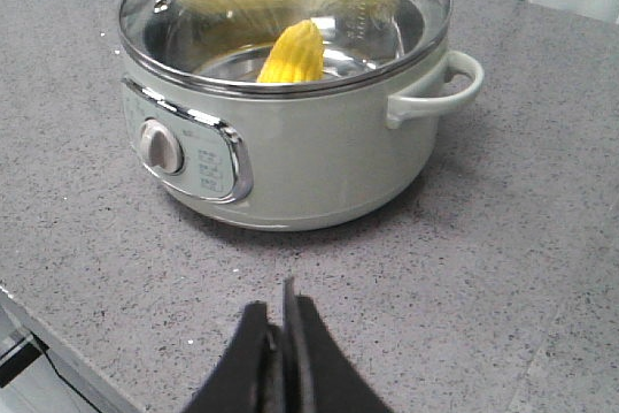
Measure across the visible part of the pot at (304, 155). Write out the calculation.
True span ≈ 23.6 cm
Opposite edges: (130, 143), (449, 14)
Apparent span = sqrt((449 - 130)^2 + (143 - 14)^2) = 344 px
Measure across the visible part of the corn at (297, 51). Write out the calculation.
True span ≈ 4.3 cm
Opposite edges: (271, 51), (323, 51)
Apparent span = 323 - 271 = 52 px
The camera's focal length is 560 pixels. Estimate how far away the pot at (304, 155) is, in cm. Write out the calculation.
Depth = focal length * true span / apparent span = 560 * 23.6 / 344 = 38.4 cm
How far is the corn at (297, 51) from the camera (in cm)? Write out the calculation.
Depth = focal length * true span / apparent span = 560 * 4.3 / 52 = 46.3 cm
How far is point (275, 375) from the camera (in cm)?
9.3
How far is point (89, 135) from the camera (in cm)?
53.6
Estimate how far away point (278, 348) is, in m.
0.095
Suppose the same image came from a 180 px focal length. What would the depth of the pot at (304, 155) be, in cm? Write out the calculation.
Depth = focal length * true span / apparent span = 180 * 23.6 / 344 = 12.3 cm
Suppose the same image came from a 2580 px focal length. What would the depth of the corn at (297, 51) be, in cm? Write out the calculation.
Depth = focal length * true span / apparent span = 2580 * 4.3 / 52 = 213.3 cm
